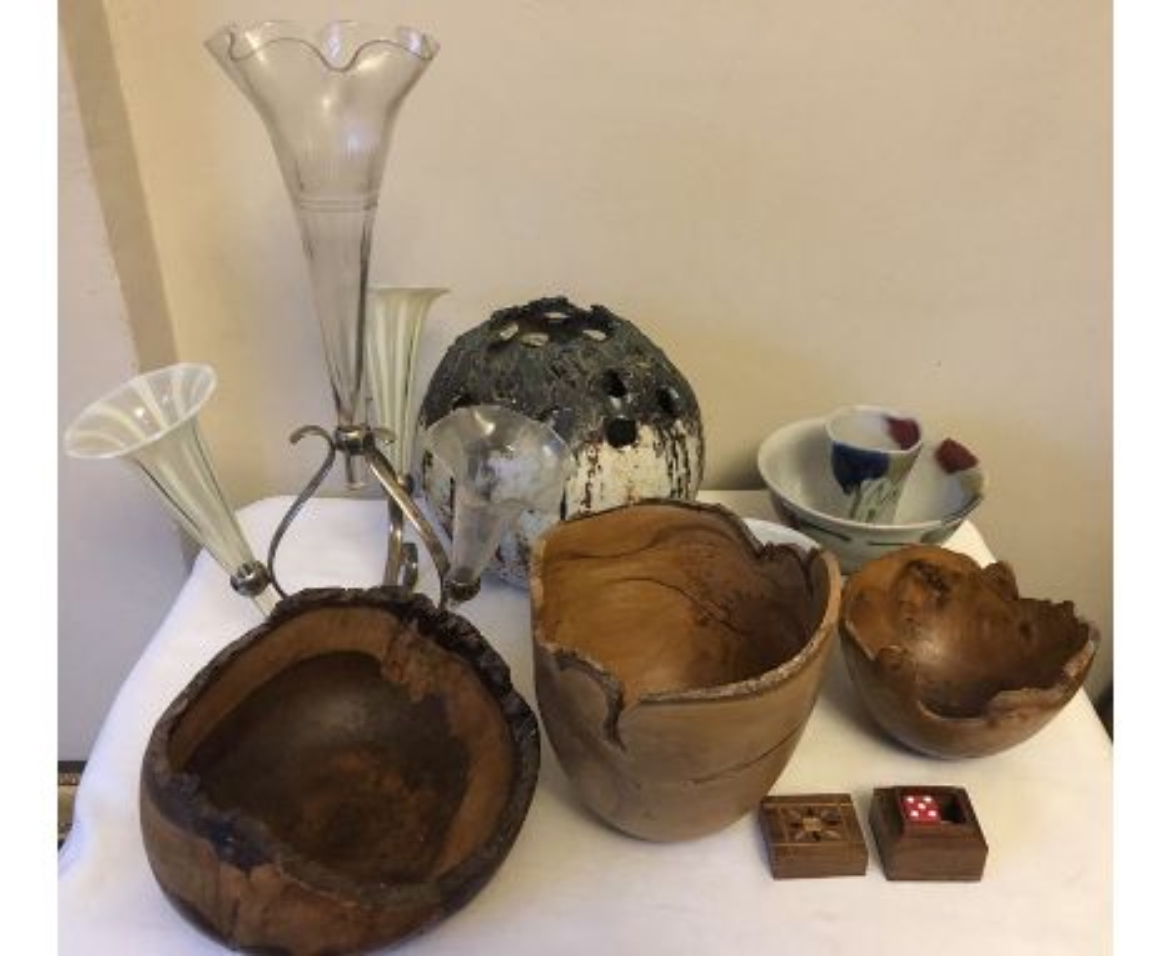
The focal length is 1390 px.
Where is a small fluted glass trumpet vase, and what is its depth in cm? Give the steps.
Pixel: (331, 158)
Endpoints: (321, 28), (356, 484)
Apparent size = sqrt((356 - 321)^2 + (484 - 28)^2) = 457 px
Actual size: about 22.5 cm
Distance = focal length * actual size / apparent size = 1390 * 22.5 / 457 = 68.4 cm
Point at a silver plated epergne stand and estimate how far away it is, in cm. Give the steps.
Pixel: (356, 329)
Endpoints: (301, 28), (386, 579)
Apparent size = sqrt((386 - 301)^2 + (579 - 28)^2) = 558 px
Actual size: about 28.6 cm
Distance = focal length * actual size / apparent size = 1390 * 28.6 / 558 = 71.2 cm
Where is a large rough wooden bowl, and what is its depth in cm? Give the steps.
Pixel: (676, 661)
Endpoints: (674, 839), (676, 501)
Apparent size = sqrt((676 - 674)^2 + (839 - 501)^2) = 338 px
Actual size: about 17.4 cm
Distance = focal length * actual size / apparent size = 1390 * 17.4 / 338 = 71.6 cm
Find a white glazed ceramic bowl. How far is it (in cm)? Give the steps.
Pixel: (826, 499)
Endpoints: (761, 476), (967, 516)
Apparent size = sqrt((967 - 761)^2 + (516 - 476)^2) = 210 px
Actual size: about 13.6 cm
Distance = focal length * actual size / apparent size = 1390 * 13.6 / 210 = 90.0 cm
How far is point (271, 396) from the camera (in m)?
0.938
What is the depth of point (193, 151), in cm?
85.1
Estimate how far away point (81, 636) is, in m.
0.970
